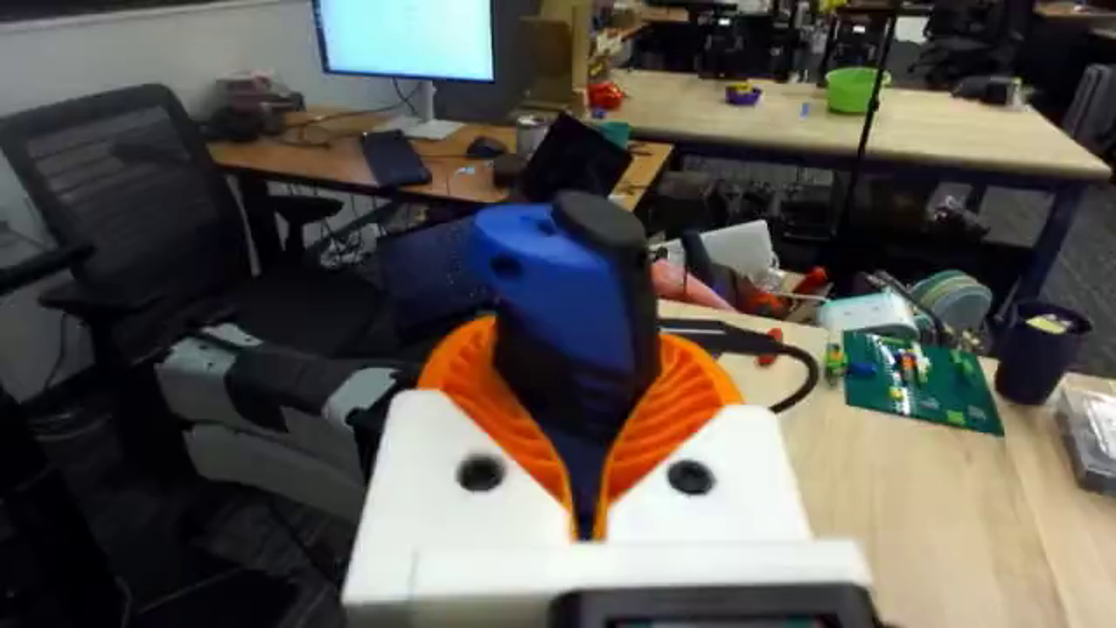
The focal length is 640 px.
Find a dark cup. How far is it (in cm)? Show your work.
Pixel: (1036, 351)
Endpoints: (1019, 401), (1057, 306)
Apparent size = sqrt((1057 - 1019)**2 + (401 - 306)**2) = 102 px
Physical size ~ 11.9 cm
Depth = focal length * physical size / apparent size = 640 * 11.9 / 102 = 74.7 cm
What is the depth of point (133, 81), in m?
2.031
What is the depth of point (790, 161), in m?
2.065
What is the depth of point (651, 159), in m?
1.828
